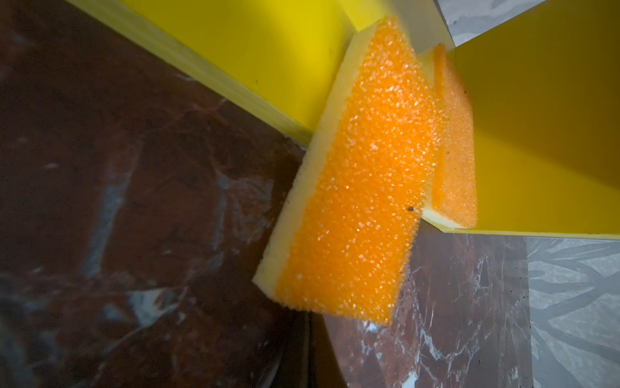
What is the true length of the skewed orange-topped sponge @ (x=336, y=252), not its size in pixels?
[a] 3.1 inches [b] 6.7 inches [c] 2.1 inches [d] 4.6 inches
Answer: d
